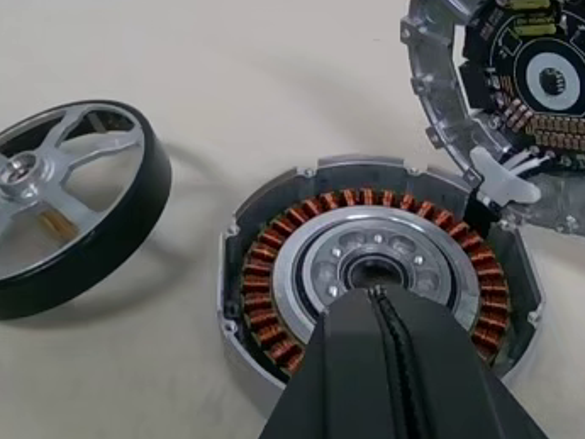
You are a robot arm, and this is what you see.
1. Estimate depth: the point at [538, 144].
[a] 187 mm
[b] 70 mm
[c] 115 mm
a
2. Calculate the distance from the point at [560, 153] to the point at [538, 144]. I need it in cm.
0.7 cm
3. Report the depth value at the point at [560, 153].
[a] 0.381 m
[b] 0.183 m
b
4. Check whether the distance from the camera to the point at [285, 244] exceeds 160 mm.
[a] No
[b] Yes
b
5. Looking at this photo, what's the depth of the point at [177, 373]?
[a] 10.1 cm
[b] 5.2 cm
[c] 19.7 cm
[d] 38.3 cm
c
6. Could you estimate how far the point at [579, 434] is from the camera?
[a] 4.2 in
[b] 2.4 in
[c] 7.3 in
c
